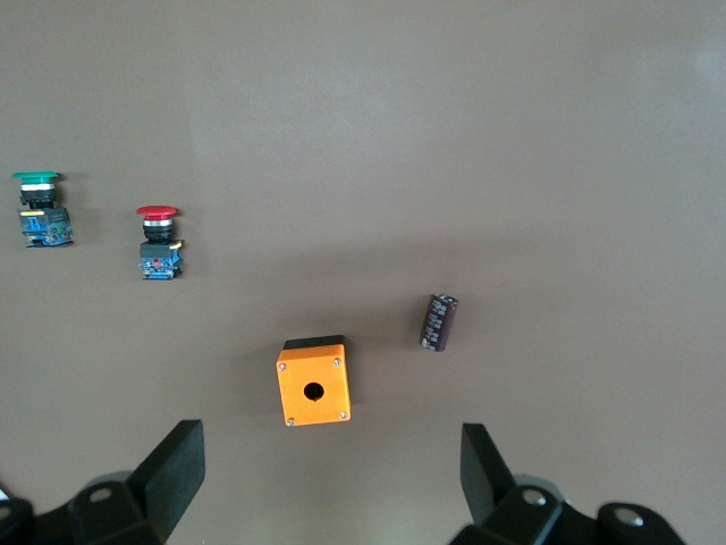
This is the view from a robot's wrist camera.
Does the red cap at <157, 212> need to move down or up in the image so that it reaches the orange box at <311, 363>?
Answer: down
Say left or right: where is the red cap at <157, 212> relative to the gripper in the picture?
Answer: left
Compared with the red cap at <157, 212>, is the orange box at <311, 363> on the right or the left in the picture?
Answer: right
